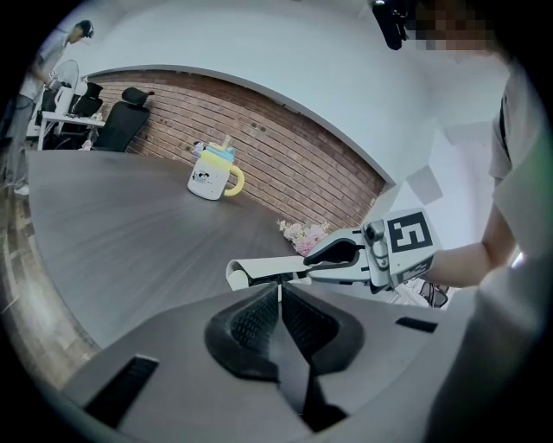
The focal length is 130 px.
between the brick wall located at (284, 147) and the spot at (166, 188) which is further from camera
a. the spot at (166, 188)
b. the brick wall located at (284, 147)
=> b
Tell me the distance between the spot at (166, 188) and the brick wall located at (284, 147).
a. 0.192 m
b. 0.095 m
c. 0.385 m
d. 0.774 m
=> d
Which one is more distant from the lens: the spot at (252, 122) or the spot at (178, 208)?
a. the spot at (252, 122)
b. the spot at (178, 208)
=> a
